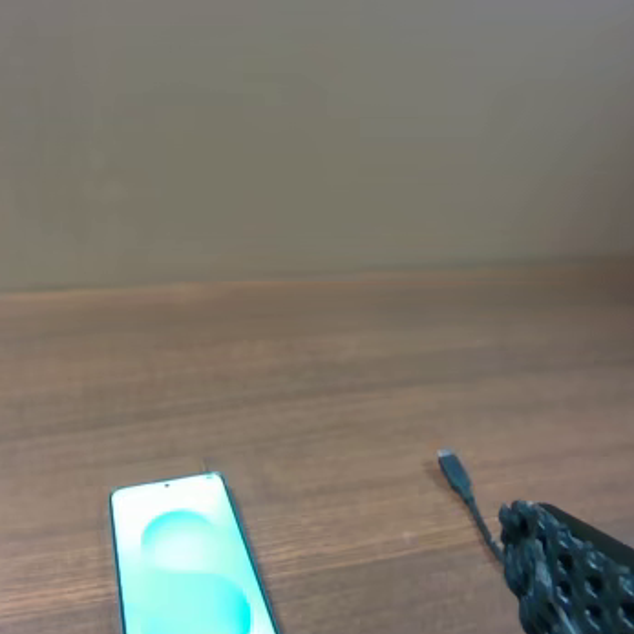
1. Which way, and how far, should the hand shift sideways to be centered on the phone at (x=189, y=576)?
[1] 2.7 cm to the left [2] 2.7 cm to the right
1
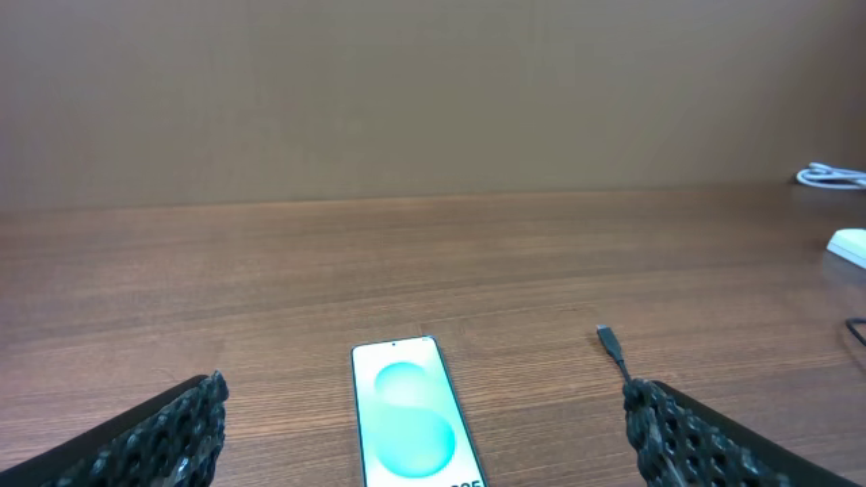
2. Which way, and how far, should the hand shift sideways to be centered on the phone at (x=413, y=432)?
1.3 cm to the left
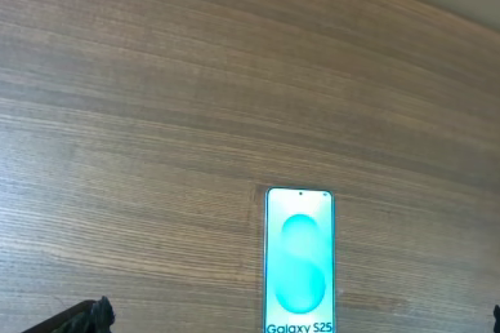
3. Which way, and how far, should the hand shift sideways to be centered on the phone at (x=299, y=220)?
1.0 cm to the left
